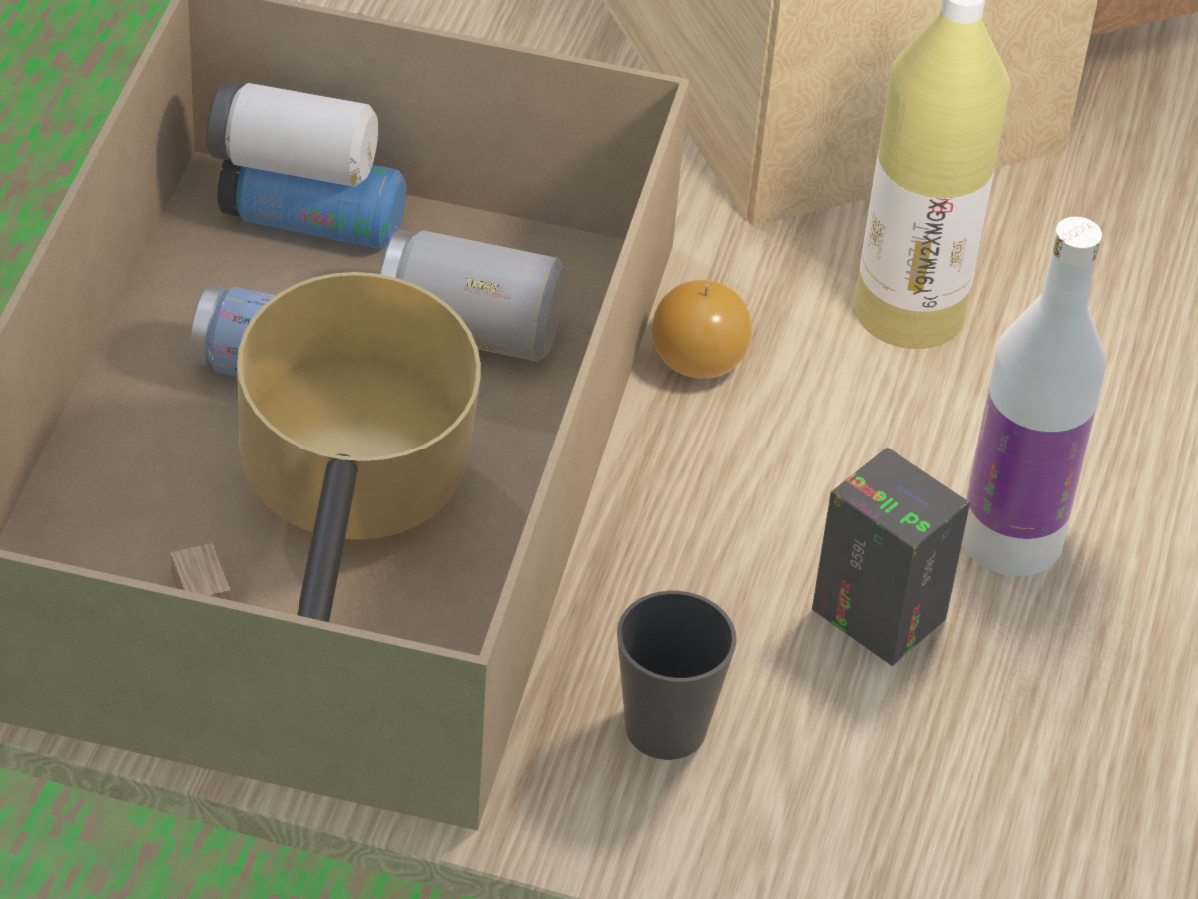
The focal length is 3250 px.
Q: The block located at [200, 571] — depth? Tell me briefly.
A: 2.27m from the camera.
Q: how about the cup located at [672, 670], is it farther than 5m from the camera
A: Nope
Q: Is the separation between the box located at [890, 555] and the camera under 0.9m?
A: Nope
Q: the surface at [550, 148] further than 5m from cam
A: Nope
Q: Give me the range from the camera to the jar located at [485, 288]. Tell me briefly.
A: Somewhere near 2.42m.
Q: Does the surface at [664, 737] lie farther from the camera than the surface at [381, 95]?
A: Nope
